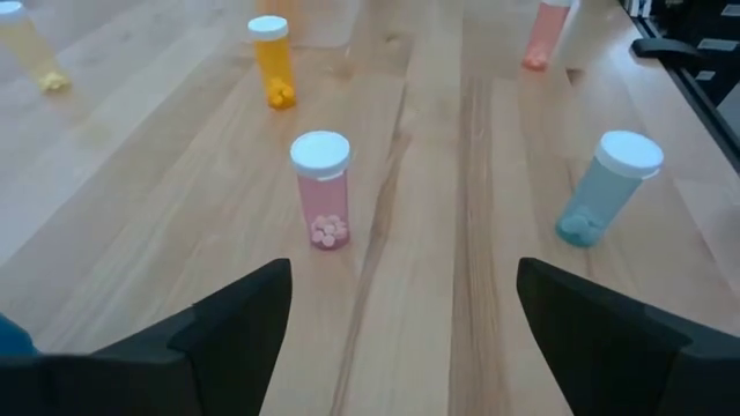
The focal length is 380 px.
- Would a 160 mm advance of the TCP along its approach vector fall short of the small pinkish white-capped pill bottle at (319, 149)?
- Nope.
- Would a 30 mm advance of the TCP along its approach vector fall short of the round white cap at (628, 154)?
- Yep.
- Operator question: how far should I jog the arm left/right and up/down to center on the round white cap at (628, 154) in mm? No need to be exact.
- 104 mm to the right / 23 mm up.
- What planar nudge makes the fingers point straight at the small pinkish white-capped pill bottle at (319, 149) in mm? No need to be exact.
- 34 mm to the left / 25 mm up.
